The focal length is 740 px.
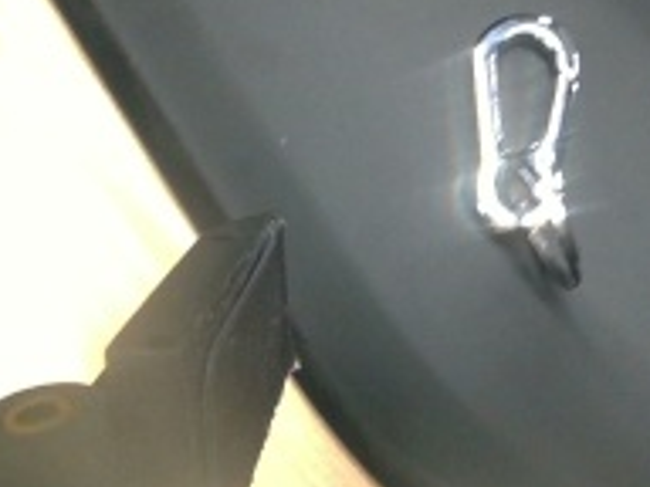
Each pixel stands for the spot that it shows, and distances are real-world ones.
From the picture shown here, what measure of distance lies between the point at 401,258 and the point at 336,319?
1.9 cm

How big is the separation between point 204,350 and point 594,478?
109 millimetres

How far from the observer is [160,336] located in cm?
7.3

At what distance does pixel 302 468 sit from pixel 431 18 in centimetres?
10.3

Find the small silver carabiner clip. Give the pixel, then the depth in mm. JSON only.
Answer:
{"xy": [523, 126], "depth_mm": 159}

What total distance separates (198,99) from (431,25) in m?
0.055

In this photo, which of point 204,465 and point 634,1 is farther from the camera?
point 634,1

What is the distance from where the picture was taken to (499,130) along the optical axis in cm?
15.9

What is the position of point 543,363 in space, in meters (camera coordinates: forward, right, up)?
(0.154, 0.047, -0.026)

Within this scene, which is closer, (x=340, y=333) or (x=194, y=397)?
(x=194, y=397)

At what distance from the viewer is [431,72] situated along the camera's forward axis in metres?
0.163

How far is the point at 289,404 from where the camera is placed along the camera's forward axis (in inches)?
6.34

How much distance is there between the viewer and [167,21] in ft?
0.567

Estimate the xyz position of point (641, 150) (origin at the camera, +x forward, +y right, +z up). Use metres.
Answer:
(0.154, 0.070, 0.021)

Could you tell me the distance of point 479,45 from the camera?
0.162 metres

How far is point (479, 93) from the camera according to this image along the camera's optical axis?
6.33 inches

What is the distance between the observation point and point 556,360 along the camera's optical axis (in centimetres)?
15.3
